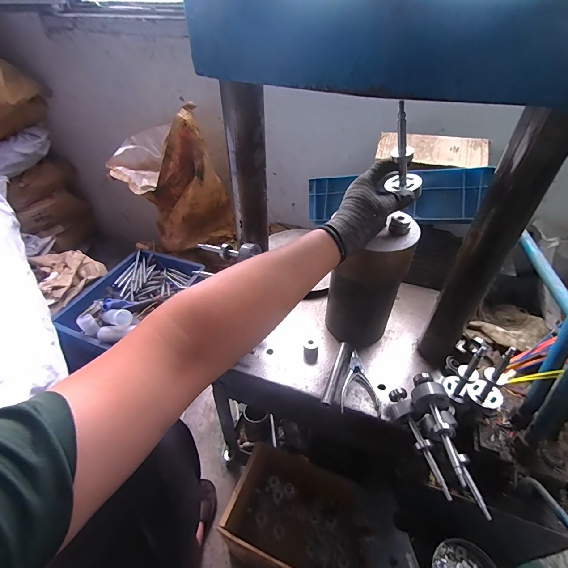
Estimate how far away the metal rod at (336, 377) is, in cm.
60.9
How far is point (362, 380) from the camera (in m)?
0.590
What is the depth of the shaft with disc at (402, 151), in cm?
46.0
